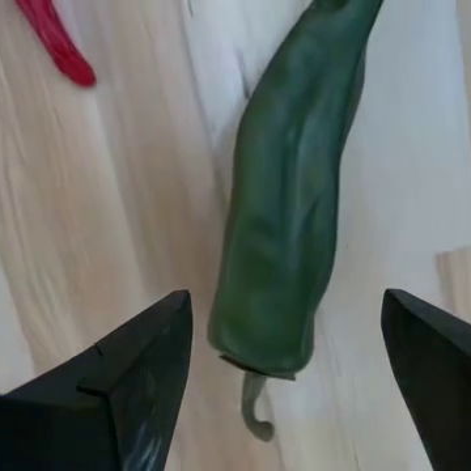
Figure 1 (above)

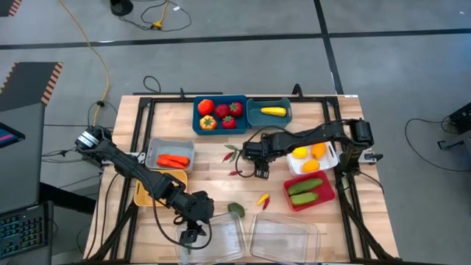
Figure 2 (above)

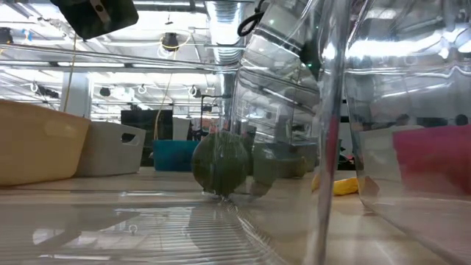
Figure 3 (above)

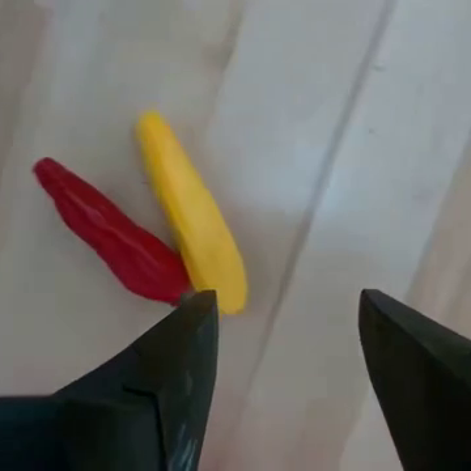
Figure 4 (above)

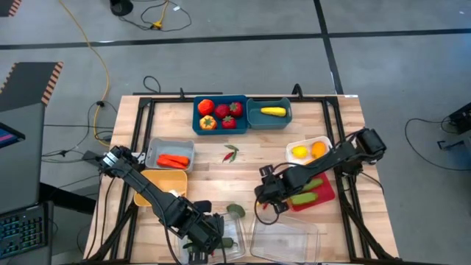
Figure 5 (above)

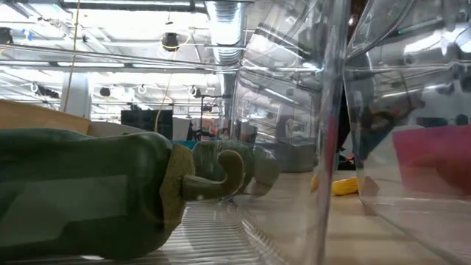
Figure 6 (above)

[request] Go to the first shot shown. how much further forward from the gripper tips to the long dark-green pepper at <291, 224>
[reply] Looking down the gripper's axis, the fingertips are behind the long dark-green pepper at <291, 224> by 2.2 cm.
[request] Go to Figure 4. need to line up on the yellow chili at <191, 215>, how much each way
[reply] To aim the arm at the yellow chili at <191, 215>, jog it 2.8 cm left and 1.9 cm up.
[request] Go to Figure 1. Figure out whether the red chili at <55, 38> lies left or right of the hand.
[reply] To center on the red chili at <55, 38>, the arm must translate left.
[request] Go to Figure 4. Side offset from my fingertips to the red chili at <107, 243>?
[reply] Centering the tool tip on the red chili at <107, 243> calls for a sideways translation of 5.2 cm left.
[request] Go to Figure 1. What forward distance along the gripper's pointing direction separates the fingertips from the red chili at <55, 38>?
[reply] Measured along the approach axis, the fingertips are short of the red chili at <55, 38> by 4.8 cm.
